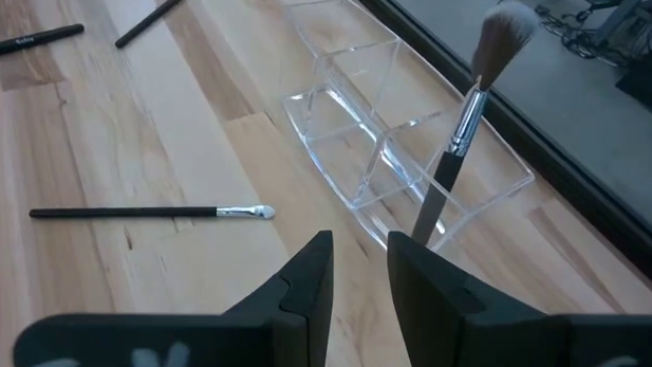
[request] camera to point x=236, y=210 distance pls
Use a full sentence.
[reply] Point x=236, y=210 is at a depth of 22.2 centimetres.
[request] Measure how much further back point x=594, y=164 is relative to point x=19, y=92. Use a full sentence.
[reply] Behind point x=19, y=92, at a greater camera distance, sits point x=594, y=164, by 137.1 centimetres.
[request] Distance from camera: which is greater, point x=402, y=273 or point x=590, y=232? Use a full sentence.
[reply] Of point x=402, y=273 and point x=590, y=232, the one with the larger depth is point x=590, y=232.
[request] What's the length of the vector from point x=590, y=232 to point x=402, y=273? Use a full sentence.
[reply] A straight line from point x=590, y=232 to point x=402, y=273 would be 25.8 centimetres long.
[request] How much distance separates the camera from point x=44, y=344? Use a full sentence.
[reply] Seen from the camera, point x=44, y=344 lies at a depth of 3.7 centimetres.
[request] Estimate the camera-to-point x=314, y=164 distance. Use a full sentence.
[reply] In this image, the depth of point x=314, y=164 is roughly 25.7 centimetres.
